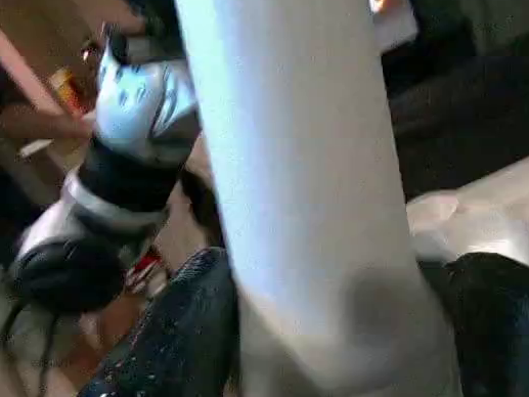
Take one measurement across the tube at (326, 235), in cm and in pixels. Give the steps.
Physical span ≈ 3.8 cm
Endpoints: (228, 251), (408, 222)
Apparent span = √((408 − 228)² + (251 − 222)²) = 182 px
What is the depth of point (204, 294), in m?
0.077
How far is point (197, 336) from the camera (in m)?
0.070
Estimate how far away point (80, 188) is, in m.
0.287
